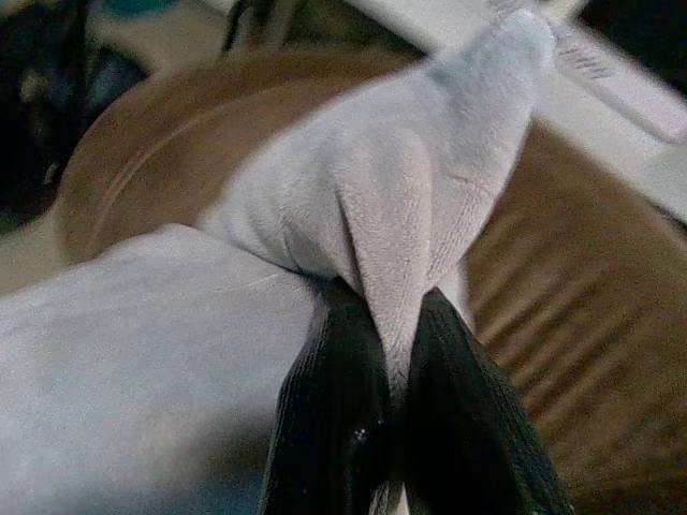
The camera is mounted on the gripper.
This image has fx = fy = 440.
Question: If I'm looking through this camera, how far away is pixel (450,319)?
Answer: 7.1 cm

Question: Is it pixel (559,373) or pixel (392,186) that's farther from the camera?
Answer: pixel (559,373)

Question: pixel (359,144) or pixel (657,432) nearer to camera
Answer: pixel (359,144)

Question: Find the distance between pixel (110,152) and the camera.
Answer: 40.2 cm

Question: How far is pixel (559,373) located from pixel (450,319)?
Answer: 46.4 cm

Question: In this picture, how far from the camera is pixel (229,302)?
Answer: 11.4 cm

